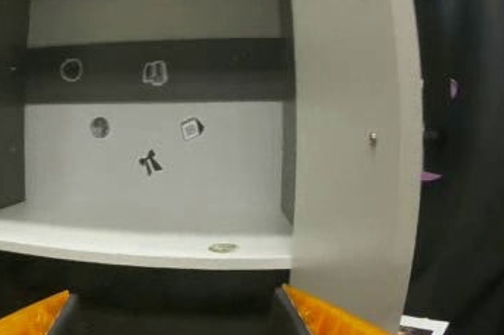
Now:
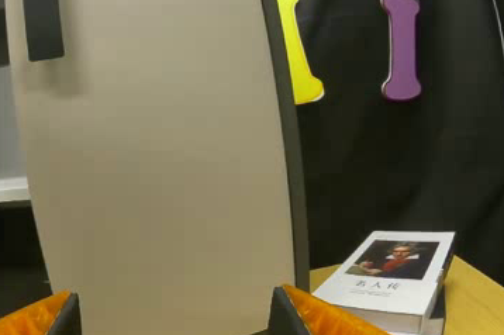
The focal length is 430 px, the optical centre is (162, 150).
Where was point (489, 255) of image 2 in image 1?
[478, 334]
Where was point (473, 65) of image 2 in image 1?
[497, 153]
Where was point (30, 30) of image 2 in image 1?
moved
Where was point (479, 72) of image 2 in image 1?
[501, 160]
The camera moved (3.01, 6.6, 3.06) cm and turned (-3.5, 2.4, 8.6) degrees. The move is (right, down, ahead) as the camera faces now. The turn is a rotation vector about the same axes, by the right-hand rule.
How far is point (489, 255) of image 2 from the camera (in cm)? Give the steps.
In image 1: (478, 334)
Lens distortion: too large to triangulate
Estimated depth ≈ 80.9 cm
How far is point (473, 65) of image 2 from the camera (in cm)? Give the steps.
In image 1: (497, 153)
Lens distortion: too large to triangulate
Estimated depth ≈ 75.6 cm
